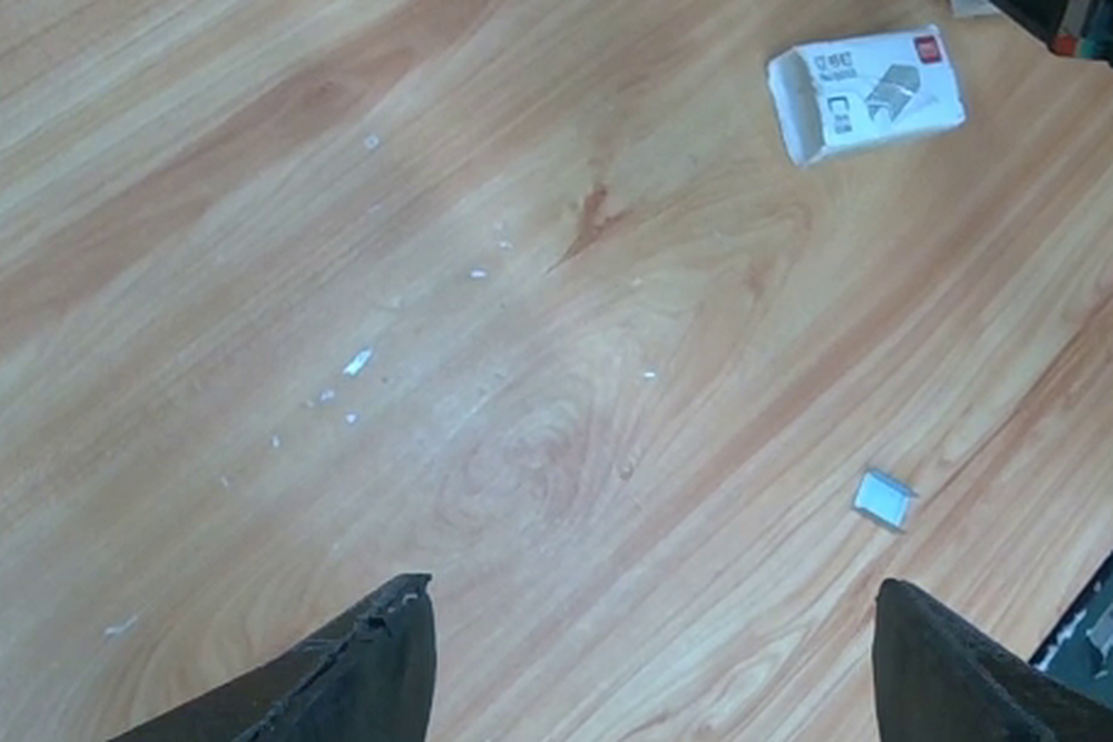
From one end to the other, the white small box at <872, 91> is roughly 0.056 metres.
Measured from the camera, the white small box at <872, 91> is 0.304 metres away.
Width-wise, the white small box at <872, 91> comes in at 0.031 metres.
